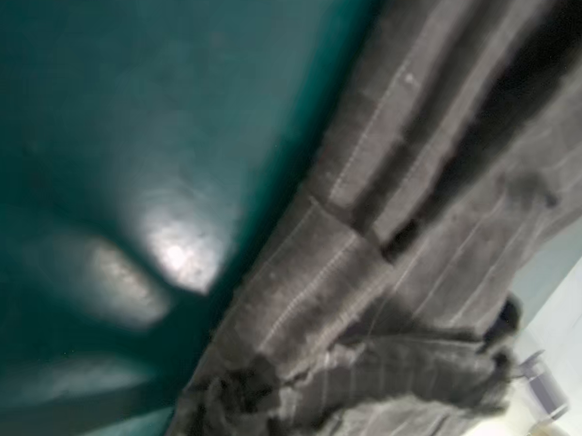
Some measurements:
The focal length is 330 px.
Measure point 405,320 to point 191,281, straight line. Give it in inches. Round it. 3
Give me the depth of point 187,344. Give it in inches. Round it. 3
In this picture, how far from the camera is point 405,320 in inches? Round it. 5
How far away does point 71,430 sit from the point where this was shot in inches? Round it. 3
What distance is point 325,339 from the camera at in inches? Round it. 4
